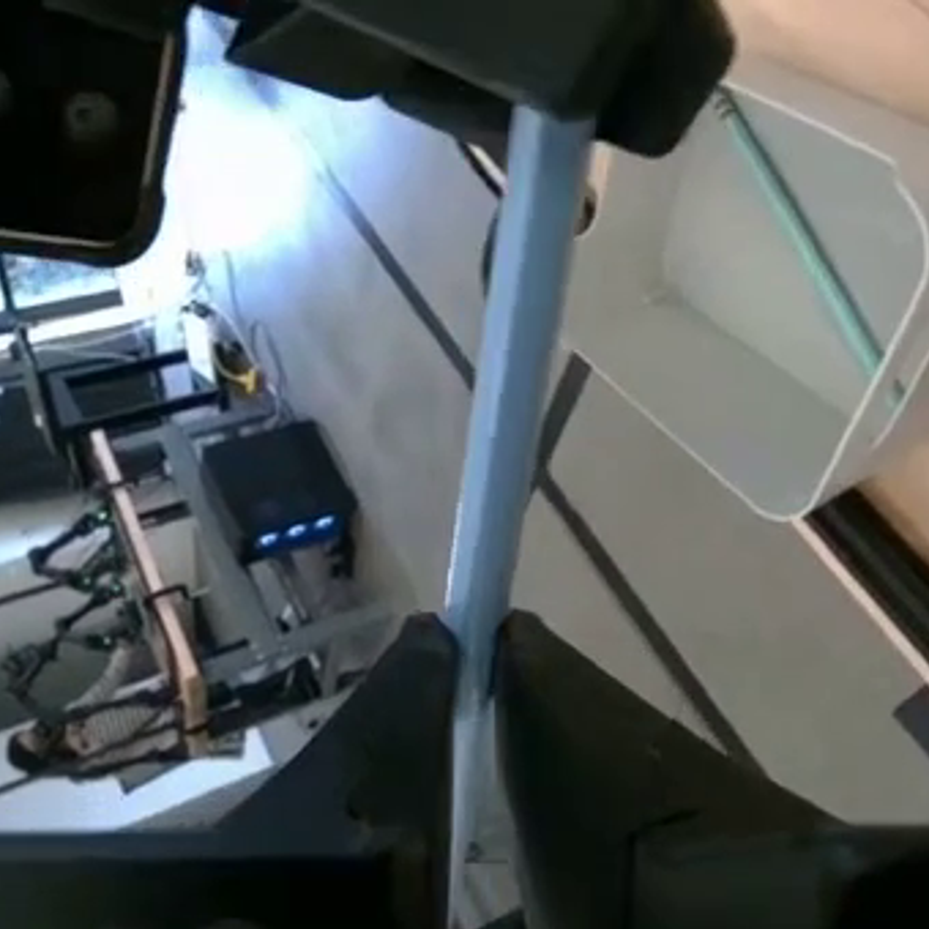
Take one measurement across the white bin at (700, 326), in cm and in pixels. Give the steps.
Actual size ≈ 14.7 cm
Edges: (686, 450), (885, 114)
Size in pixels = √((885 - 686)² + (450 - 114)²) = 391 px
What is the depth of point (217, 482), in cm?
317.0
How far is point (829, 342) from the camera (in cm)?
39.5
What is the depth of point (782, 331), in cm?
41.5
